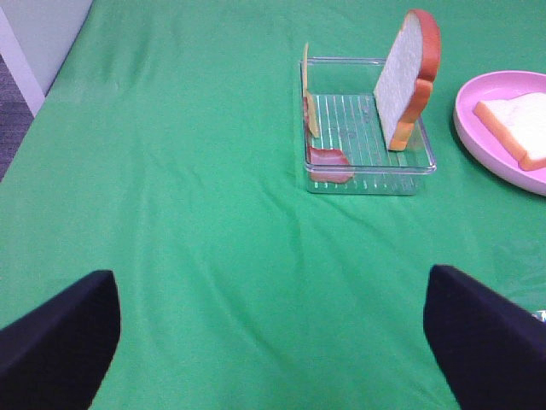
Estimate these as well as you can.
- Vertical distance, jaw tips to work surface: 246 millimetres
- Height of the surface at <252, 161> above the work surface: 0 millimetres
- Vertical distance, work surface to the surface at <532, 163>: 18 millimetres
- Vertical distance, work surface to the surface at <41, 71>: 18 millimetres
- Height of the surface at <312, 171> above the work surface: 27 millimetres
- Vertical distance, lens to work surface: 360 millimetres
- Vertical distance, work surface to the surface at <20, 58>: 45 millimetres
